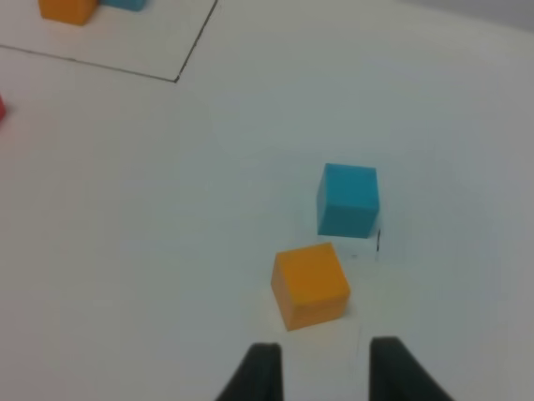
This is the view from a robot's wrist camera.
I'm about to grab the orange cube at 311,286. How wide is it? Reply in plain English.
Close to 5.1 centimetres.
I'd like the distance from the camera to the blue cube at 348,199. Reply in plain English.
About 41.5 centimetres from the camera.
